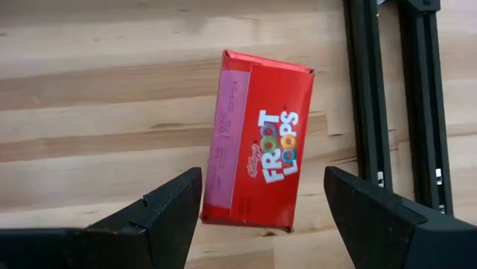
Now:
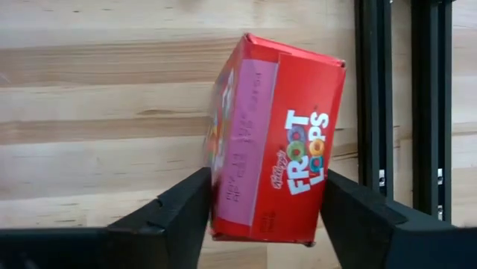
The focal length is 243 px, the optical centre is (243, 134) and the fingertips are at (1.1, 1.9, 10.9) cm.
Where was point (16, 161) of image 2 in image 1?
[44, 173]
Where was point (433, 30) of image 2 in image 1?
[420, 38]
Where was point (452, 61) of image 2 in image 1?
[442, 66]
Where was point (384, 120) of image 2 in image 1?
[379, 123]
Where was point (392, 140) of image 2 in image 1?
[388, 142]
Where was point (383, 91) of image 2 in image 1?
[376, 96]
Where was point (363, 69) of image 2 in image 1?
[356, 76]
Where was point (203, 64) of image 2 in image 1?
[208, 80]
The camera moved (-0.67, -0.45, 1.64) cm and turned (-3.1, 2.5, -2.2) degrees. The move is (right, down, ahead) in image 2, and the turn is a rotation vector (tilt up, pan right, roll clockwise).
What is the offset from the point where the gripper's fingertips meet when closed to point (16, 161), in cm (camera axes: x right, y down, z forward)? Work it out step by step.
Match in image 1: (44, 173)
Lens distortion: small
Without the rotation = (44, 173) rotated by (3.1, -2.5, 2.2) degrees = (26, 153)
Parallax in x = 26 - 16 = 10 px
Pixels from centre = 26 - 243 = -217 px
Depth = (focal length × move right - pixels from centre × move ahead) / parallax = (243 × (-0.67) - (-217) × 1.64) / 10 = (-162.81 - (-355.88)) / 10 = 193.07 / 10 = 19.3 cm
Right of the camera ≈ -18.3 cm
Down from the camera ≈ 2.1 cm
From the fingertips = (right, down, depth) - fingertips = (-18.3, 2.1, 19.3) - (1.1, 1.9, 10.9) = (-19.4, 0.2, 8.4) cm
Would closing now pinch that exact spot? no
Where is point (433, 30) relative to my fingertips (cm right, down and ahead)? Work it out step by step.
Match in image 1: (420, 38)
Lens distortion: small
Without the rotation = (420, 38) rotated by (3.1, -2.5, 2.2) degrees = (412, 32)
Parallax in x = 412 - 433 = -21 px
Pixels from centre = 412 - 243 = 169 px
Depth = (focal length × move right - pixels from centre × move ahead) / parallax = (243 × (-0.67) - 169 × 1.64) / (-21) = (-162.81 - 277.16) / (-21) = -439.97 / (-21) = 21.0 cm
Right of the camera ≈ 16.6 cm
Down from the camera ≈ -9.1 cm
From the fingertips = (right, down, depth) - fingertips = (16.6, -9.1, 21.0) - (1.1, 1.9, 10.9) = (15.5, -11.0, 10.1) cm
Would closing now pinch that exact spot? no
